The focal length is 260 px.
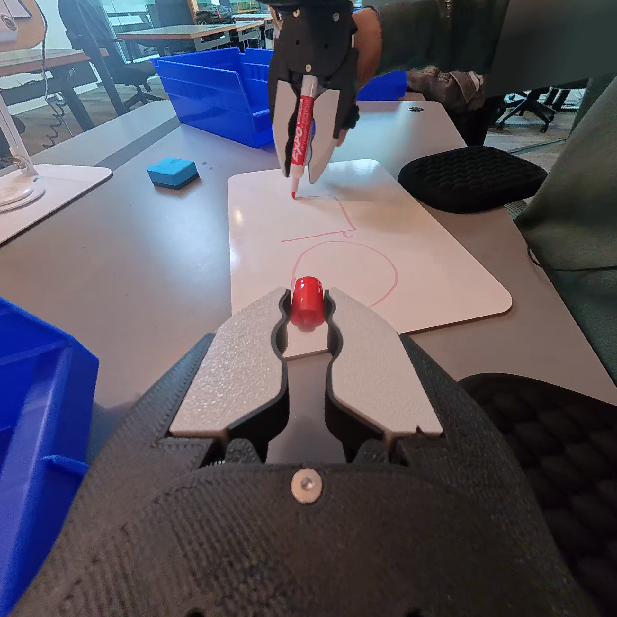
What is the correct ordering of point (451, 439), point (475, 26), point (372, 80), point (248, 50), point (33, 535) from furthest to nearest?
point (372, 80)
point (248, 50)
point (475, 26)
point (33, 535)
point (451, 439)

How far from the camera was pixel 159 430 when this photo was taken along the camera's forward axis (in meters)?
0.06

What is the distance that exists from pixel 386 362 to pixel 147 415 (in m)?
0.07

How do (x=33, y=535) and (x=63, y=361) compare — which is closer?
(x=33, y=535)

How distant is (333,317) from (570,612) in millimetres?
82

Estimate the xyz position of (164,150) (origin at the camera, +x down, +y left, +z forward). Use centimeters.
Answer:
(-28.4, 26.0, 46.6)

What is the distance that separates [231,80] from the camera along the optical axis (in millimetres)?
392

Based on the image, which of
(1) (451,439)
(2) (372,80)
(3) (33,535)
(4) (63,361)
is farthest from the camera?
(2) (372,80)

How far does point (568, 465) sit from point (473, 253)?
188mm

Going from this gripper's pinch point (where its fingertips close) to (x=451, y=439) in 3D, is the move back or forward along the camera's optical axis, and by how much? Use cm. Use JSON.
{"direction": "back", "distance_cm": 8.3}

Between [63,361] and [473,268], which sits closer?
[63,361]

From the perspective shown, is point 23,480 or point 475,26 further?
point 475,26

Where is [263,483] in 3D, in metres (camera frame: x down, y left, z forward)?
(0.034, 0.009, 0.050)

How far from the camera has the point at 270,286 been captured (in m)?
0.23

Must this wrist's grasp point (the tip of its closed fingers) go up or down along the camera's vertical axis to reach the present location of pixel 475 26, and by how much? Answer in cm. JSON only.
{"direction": "up", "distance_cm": 30.4}

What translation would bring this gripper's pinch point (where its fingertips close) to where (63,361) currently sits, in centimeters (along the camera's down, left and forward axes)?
(3.6, 12.5, -1.2)

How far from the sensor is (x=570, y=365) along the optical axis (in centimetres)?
17.6

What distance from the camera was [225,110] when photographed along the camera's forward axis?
44.8 centimetres

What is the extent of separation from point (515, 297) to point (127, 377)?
12.15 inches

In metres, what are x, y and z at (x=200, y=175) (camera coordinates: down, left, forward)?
(-0.201, 0.163, 0.392)

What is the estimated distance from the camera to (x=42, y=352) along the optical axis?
0.14m

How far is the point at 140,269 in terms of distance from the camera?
0.25m

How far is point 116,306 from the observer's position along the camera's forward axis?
223 millimetres

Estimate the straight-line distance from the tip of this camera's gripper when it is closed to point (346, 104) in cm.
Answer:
23.8

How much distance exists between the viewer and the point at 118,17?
4.15 metres

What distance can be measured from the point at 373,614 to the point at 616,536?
0.485 feet

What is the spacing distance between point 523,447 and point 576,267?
6.63 inches
